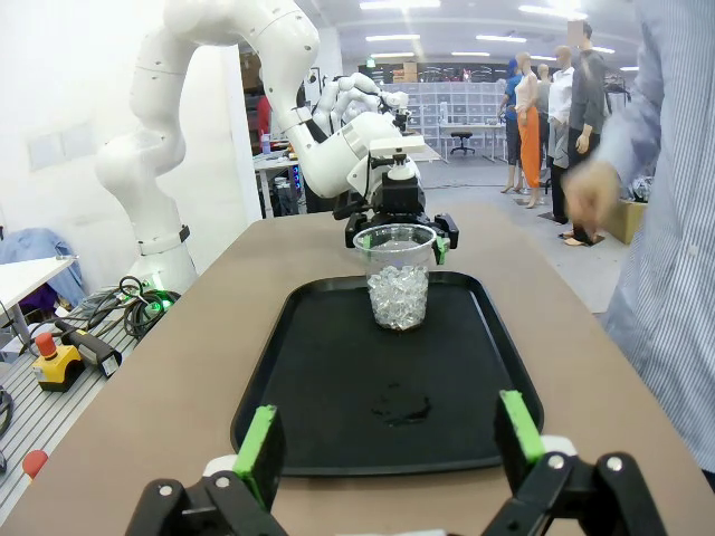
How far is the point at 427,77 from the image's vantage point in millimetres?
5241

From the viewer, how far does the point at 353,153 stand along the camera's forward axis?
0.66 m

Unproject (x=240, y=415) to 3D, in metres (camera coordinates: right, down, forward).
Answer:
(-0.095, 0.117, 0.332)

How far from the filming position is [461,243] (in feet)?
2.22

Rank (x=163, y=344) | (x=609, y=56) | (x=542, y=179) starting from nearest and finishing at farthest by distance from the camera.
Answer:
(x=163, y=344), (x=542, y=179), (x=609, y=56)

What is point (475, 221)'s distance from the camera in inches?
30.48

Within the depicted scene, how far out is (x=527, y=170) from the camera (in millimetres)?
3605

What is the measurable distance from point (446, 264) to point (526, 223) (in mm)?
3137

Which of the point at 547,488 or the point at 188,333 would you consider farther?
the point at 188,333

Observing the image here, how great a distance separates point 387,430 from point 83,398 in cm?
55.7

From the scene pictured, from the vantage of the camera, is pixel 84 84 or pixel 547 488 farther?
pixel 84 84

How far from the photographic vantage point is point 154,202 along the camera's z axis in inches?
30.51

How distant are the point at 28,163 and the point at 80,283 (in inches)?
33.91

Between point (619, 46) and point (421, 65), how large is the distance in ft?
10.44

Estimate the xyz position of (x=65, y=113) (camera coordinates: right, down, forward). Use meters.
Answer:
(-1.613, -0.950, 1.764)

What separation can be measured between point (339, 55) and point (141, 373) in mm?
5874

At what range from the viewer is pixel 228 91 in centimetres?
169.6

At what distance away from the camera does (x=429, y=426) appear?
1.007ft

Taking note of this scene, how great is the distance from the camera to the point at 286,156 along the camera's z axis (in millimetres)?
3248

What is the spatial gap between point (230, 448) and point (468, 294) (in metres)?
0.34

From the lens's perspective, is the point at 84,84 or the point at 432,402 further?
the point at 84,84

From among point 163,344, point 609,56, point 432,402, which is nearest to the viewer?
point 432,402

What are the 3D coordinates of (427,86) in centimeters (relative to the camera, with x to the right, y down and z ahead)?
(109.3, -276.6, 528.1)
